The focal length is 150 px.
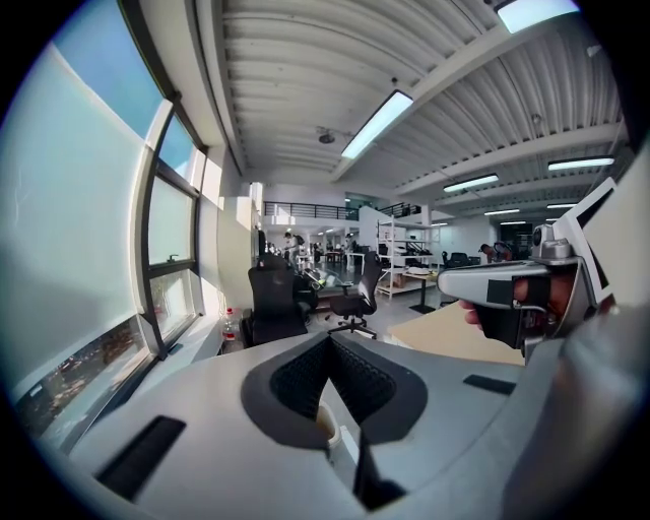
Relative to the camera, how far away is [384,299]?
3303 mm

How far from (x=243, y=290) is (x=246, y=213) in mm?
907

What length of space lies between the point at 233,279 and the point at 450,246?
5875mm

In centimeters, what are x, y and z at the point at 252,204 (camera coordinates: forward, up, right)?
(169.3, 65.7, -88.7)

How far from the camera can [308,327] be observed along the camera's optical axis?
2149 millimetres

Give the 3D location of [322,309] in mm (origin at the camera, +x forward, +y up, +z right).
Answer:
(2663, -898, -64)

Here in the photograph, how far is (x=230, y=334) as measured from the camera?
1.45 metres

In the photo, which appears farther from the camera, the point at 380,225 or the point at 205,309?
the point at 380,225

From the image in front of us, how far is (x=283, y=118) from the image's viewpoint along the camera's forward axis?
4.701ft

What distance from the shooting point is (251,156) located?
2.17m

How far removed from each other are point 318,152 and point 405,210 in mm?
3270

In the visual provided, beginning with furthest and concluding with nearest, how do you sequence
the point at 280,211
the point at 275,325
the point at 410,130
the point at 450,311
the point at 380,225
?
the point at 280,211
the point at 380,225
the point at 410,130
the point at 275,325
the point at 450,311

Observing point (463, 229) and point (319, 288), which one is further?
point (463, 229)

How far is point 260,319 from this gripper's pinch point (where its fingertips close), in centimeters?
161.4

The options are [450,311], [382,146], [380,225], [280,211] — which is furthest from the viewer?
[280,211]

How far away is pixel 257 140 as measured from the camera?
5.860ft

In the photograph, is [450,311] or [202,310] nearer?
[450,311]

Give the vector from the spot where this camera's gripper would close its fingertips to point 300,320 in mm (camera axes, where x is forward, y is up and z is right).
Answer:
(1388, -576, -273)

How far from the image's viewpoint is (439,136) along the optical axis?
1.51 meters

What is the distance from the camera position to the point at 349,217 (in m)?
4.65

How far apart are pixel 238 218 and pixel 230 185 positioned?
75.0 cm

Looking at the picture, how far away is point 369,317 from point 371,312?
2.449 feet

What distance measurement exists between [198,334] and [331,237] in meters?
4.04

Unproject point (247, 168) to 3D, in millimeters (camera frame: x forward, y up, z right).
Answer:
(2488, 1734, -1497)

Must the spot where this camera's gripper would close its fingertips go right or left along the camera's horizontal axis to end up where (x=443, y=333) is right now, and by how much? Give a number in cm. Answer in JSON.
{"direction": "right", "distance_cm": 64.4}

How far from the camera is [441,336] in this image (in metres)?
0.66

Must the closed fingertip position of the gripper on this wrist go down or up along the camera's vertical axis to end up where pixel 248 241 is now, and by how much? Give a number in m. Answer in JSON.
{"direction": "up", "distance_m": 0.261}
